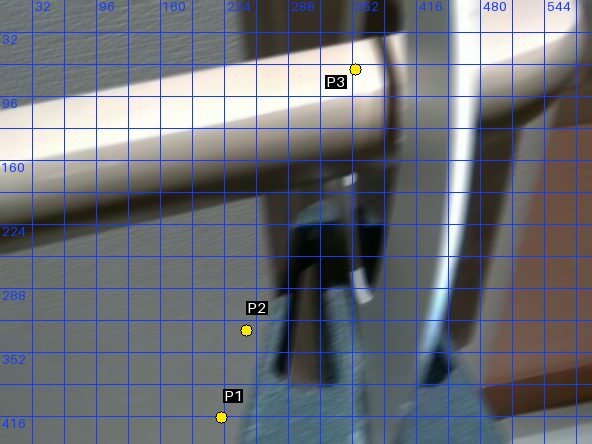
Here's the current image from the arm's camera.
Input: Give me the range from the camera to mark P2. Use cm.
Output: 21.2
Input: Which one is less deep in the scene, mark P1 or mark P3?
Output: mark P3
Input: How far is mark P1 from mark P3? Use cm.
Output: 19.6
